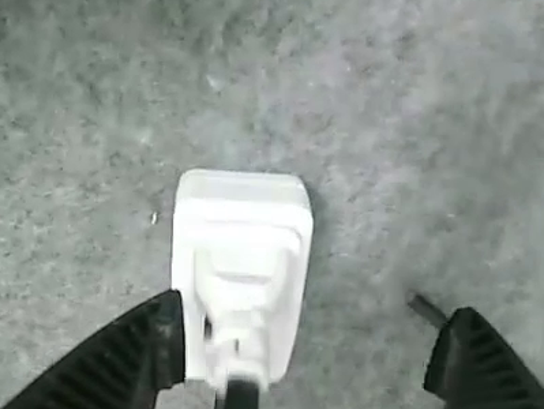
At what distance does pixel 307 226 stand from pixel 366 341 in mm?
50

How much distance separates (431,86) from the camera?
0.458 ft

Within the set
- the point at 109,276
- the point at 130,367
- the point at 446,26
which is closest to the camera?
the point at 130,367

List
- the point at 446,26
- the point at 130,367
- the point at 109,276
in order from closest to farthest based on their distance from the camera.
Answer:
the point at 130,367, the point at 446,26, the point at 109,276

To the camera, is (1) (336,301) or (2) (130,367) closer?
(2) (130,367)

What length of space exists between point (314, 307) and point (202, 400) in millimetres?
43

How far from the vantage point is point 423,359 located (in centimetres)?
17.1

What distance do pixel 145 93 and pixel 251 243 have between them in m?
0.041

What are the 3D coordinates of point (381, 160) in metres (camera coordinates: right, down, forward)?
(0.026, -0.010, 0.146)

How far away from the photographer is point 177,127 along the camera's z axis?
0.459ft

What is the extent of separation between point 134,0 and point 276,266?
0.063 metres

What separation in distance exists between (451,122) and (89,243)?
0.091 m

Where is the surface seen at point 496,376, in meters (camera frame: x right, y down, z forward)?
(0.037, 0.029, 0.104)

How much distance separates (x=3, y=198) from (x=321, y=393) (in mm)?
100

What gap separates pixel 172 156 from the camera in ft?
0.468

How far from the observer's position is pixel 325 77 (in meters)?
0.137

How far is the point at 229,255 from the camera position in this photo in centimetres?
13.2

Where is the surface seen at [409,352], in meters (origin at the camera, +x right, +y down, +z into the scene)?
(0.037, 0.040, 0.169)

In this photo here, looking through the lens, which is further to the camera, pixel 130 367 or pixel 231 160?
pixel 231 160

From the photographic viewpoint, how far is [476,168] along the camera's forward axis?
5.83 inches

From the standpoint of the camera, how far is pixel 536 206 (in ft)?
0.501

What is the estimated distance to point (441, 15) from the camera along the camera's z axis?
13.4 centimetres
